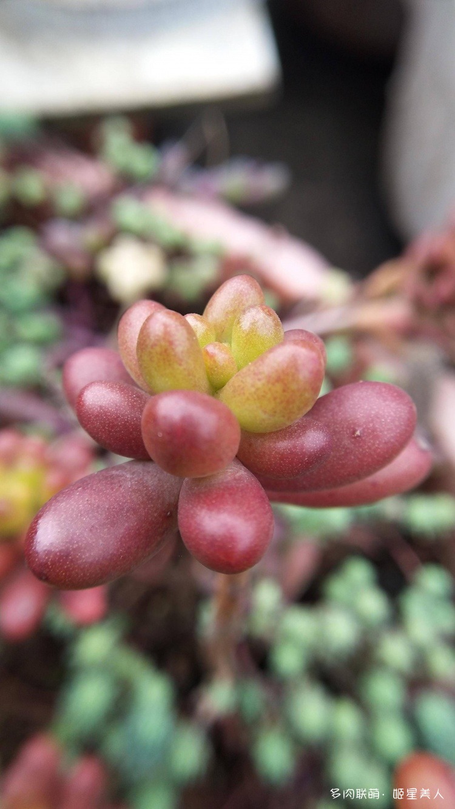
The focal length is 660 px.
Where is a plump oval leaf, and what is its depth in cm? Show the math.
Pixel: (369, 486)
Edge pixels: (272, 500), (431, 463)
Size in pixels = √((431 − 272)² + (500 − 463)²) = 163 px
Actual size ≈ 1.7 cm
Distance = focal length × actual size ÷ size in pixels = 660 × 1.7 ÷ 163 = 6.9 cm
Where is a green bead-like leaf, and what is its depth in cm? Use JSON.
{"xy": [275, 387], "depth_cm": 5.3}
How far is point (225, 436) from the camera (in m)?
0.05
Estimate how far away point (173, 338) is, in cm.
5.3
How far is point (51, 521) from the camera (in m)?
0.05
